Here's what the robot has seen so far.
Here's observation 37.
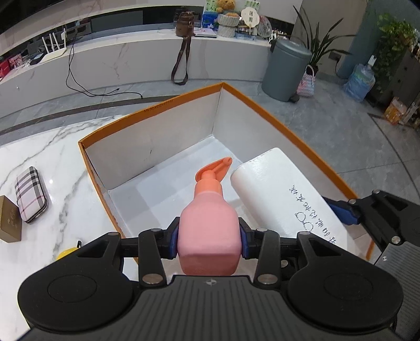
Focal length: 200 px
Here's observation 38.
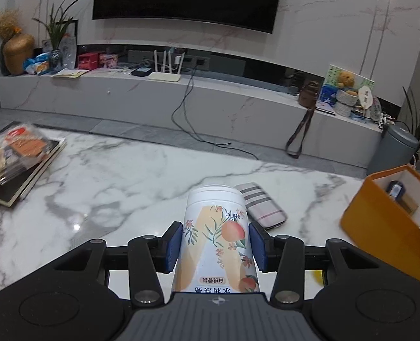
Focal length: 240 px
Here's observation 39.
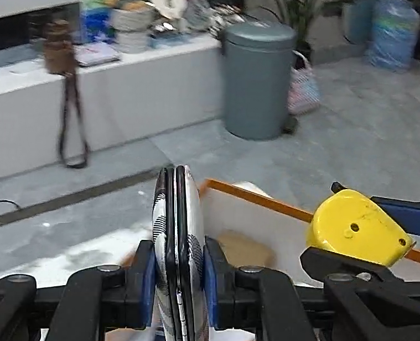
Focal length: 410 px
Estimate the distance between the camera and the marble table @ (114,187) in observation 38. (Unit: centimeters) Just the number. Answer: 41.2
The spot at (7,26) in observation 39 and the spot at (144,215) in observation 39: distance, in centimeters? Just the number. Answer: 85.7
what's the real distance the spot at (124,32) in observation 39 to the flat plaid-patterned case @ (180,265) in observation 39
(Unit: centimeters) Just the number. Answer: 140.0
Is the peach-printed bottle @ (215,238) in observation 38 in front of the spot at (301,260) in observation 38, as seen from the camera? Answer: No.
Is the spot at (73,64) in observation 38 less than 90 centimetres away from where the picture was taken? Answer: No.
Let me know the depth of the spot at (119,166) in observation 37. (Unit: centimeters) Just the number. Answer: 23.9
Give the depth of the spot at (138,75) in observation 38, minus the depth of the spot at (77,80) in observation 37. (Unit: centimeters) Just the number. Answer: 43.5
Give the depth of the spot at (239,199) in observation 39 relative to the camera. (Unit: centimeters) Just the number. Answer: 41.4
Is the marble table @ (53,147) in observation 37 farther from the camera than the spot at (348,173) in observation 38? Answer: No.
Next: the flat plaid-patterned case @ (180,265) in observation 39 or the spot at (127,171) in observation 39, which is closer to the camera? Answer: flat plaid-patterned case @ (180,265) in observation 39
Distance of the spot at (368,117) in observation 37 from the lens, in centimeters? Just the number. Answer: 141.0
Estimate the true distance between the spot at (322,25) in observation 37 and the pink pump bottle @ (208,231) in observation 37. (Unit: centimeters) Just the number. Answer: 185.5
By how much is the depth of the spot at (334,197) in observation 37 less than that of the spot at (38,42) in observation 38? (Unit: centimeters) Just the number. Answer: 122.8
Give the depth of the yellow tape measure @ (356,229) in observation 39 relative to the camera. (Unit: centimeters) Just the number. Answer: 19.1
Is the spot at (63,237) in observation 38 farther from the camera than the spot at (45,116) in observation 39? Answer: No.
